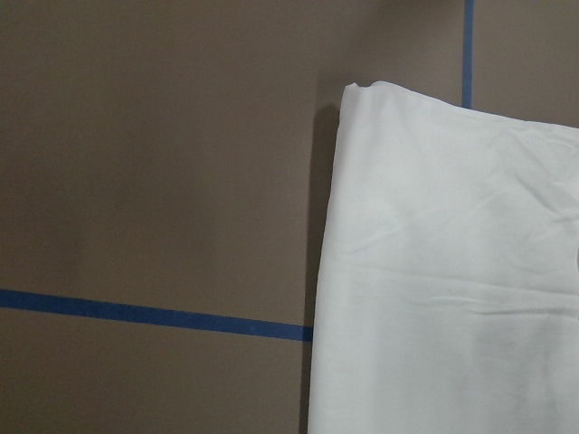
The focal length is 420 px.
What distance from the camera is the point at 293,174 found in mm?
306

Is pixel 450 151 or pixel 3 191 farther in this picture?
pixel 450 151

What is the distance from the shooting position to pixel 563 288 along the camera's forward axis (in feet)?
1.109

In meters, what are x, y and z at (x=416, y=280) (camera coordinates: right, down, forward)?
(0.091, 0.044, 0.302)

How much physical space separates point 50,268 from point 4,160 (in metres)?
0.072

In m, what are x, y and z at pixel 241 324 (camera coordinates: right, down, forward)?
(-0.032, 0.068, 0.272)

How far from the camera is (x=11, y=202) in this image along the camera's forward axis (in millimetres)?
248

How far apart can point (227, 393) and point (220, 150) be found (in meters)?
0.160

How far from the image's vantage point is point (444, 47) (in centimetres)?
37.6

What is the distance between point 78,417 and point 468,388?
0.255 metres

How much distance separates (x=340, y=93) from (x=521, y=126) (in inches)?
6.41

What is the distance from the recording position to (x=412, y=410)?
28.5 centimetres

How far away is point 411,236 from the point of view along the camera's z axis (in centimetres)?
30.7

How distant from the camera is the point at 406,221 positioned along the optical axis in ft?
1.009

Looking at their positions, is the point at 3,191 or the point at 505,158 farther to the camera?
the point at 505,158

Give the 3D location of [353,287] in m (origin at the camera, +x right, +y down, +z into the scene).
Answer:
(0.043, 0.047, 0.288)

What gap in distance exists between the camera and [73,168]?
0.861 ft

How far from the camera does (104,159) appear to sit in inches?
10.58

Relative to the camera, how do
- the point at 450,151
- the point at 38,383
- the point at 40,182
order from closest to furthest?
the point at 38,383, the point at 40,182, the point at 450,151

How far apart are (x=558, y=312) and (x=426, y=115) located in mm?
189

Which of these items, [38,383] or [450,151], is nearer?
[38,383]

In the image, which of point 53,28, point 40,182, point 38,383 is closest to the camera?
point 38,383

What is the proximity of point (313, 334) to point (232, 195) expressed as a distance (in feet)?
0.357
